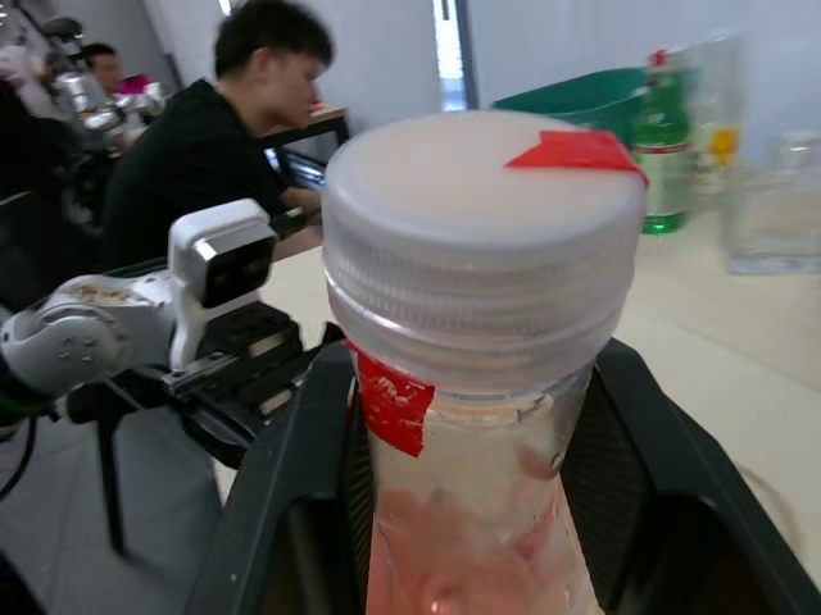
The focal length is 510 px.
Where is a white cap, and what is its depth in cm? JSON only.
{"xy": [420, 282], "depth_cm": 5.4}
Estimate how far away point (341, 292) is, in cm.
6.1
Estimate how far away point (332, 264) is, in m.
0.061
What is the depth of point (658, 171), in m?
0.546
